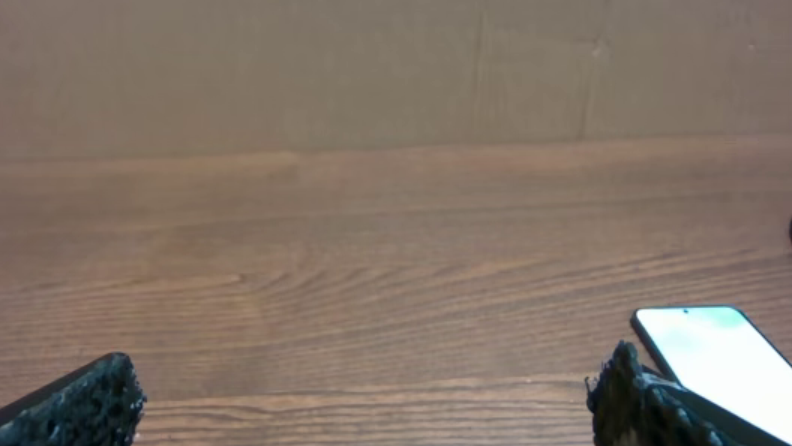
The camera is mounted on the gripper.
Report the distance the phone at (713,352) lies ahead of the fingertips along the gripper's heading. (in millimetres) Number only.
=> 167
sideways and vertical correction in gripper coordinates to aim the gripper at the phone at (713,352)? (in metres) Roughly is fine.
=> right by 0.22, down by 0.15
